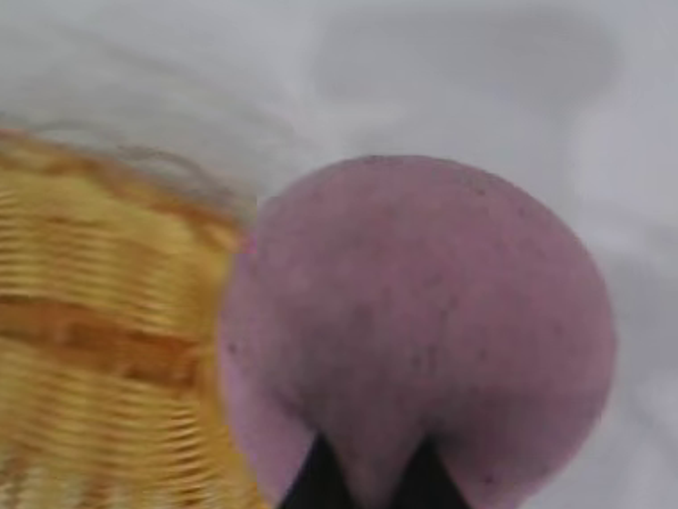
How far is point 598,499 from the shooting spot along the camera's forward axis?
0.292 m

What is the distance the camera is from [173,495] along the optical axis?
0.897 feet

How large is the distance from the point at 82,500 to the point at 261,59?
145 millimetres

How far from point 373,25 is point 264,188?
0.201ft

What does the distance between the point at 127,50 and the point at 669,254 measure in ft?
0.597

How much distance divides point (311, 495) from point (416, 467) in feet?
0.048

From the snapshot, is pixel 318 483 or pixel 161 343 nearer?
pixel 318 483

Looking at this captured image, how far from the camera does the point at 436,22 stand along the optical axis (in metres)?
0.281

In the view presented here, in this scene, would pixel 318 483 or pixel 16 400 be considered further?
pixel 16 400

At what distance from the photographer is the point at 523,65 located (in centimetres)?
27.9

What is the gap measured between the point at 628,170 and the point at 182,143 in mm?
141

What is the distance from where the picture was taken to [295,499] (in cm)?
10.0

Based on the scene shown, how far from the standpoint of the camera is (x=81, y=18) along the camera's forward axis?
0.974 ft

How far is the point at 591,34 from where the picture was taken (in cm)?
27.5

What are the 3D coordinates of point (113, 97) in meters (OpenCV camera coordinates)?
(-0.072, -0.050, 0.298)

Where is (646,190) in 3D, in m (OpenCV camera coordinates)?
(0.094, -0.020, 0.278)

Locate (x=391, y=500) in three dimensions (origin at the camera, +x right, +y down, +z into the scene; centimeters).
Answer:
(0.6, 2.8, 10.5)

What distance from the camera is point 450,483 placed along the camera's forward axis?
0.105 metres

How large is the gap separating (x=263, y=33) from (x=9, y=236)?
10.0 cm

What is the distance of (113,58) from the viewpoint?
0.974 ft
